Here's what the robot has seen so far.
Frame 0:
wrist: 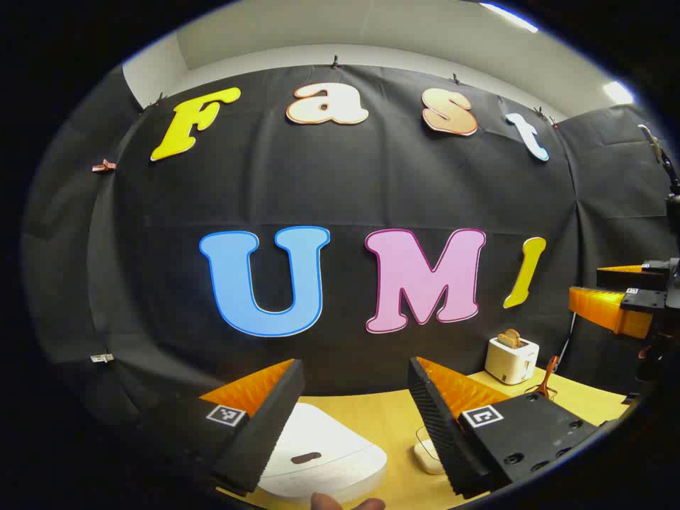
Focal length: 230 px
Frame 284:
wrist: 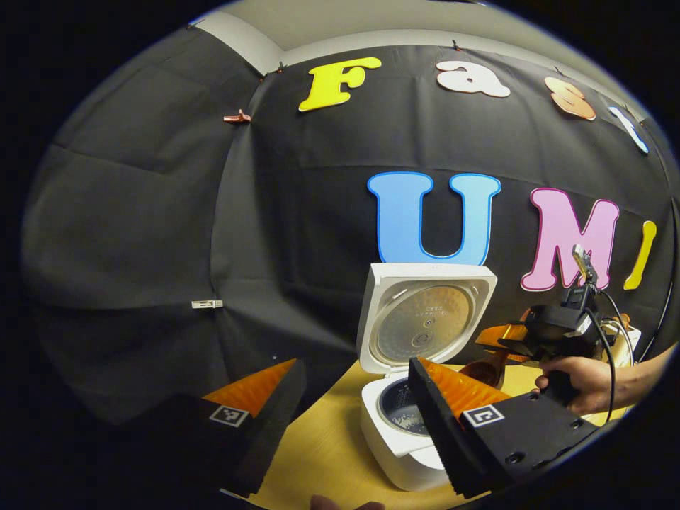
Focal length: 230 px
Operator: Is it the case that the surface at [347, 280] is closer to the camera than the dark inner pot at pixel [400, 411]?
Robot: no
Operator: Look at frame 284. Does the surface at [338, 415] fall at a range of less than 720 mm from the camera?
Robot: yes
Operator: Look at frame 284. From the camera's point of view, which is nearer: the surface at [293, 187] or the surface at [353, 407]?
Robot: Looks like the surface at [353, 407].
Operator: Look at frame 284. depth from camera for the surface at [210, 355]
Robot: Around 573 mm.
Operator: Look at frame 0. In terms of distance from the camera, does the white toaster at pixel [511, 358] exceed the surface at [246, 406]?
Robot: yes
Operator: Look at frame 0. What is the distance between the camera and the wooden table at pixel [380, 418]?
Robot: Roughly 514 mm.
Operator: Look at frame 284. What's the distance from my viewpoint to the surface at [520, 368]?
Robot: It's about 485 mm away.
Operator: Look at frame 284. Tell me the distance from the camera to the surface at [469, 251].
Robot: 488 mm or so.
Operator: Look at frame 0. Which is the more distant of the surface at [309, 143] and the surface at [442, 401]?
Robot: The surface at [309, 143], I'd say.
